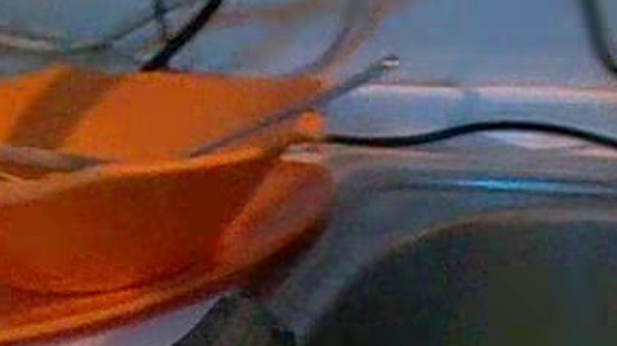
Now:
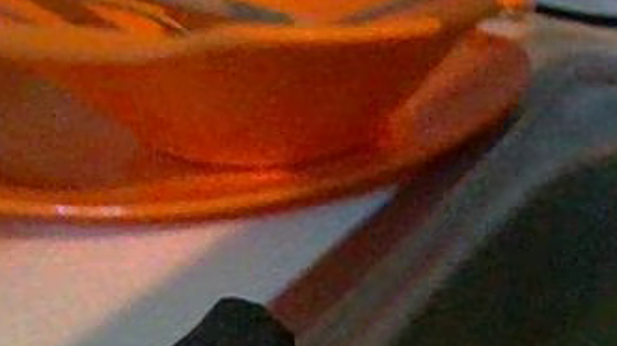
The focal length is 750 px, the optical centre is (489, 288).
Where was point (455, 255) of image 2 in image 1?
[298, 329]
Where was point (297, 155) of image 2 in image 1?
[141, 274]
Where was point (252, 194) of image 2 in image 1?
[112, 306]
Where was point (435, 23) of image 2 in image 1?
[253, 152]
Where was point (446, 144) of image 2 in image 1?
[274, 246]
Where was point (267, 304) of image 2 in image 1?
out of view
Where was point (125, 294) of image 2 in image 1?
out of view
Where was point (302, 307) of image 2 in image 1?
out of view
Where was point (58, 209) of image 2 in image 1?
out of view
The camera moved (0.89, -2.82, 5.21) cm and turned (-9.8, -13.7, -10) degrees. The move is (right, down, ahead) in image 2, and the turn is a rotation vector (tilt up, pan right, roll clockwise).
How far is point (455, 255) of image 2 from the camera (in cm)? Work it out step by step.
Same point in image 1: (298, 329)
Lens distortion: small
With the camera's turn undone = (298, 329) rotated by (9.8, 13.7, 10) degrees = (487, 183)
Disparity in y = 183 - 255 = -72 px
Pixels from centre = 183 - 288 = -105 px
Depth = (focal length · move down - pixels from centre · move ahead) / disparity = (750 · (-2.82) - (-105) · 5.21) / (-72) = (-2115 - (-547.05)) / (-72) = -1567.95 / (-72) = 21.8 cm
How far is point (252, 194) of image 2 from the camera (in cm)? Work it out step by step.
Same point in image 1: (112, 306)
Lens distortion: small
With the camera's turn undone = (112, 306) rotated by (9.8, 13.7, 10) degrees = (324, 134)
Disparity in x = 324 - 252 = 72 px
Pixels from centre = 324 - 489 = -165 px
Depth = (focal length · move right - pixels from centre · move ahead) / disparity = (750 · 0.89 - (-165) · 5.21) / 72 = (667.5 - (-859.65)) / 72 = 1527.15 / 72 = 21.2 cm
